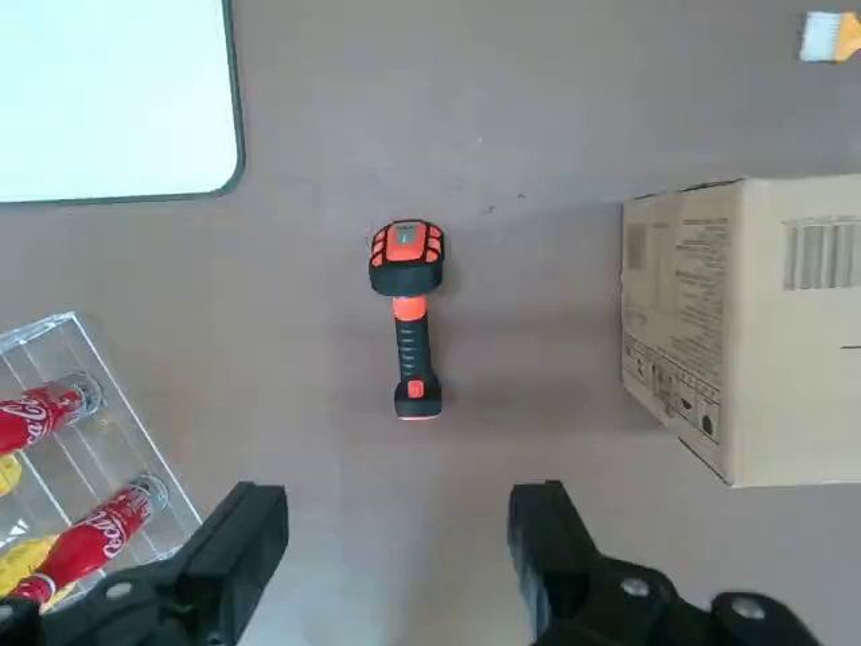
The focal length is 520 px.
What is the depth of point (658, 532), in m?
0.609
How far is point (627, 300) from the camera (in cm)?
53.6
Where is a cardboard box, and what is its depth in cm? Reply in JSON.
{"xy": [743, 269], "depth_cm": 32.4}
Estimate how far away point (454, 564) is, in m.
0.626
